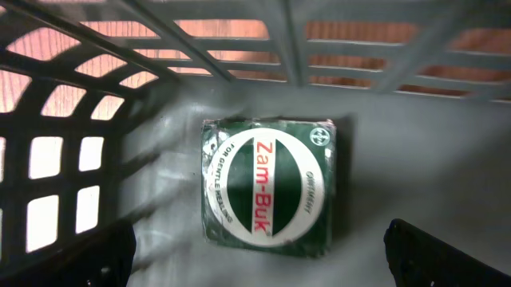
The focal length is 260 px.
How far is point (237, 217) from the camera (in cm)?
13.1
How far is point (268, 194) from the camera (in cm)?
12.7
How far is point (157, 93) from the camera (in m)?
0.157
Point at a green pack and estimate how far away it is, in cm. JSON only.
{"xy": [268, 158], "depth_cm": 12.7}
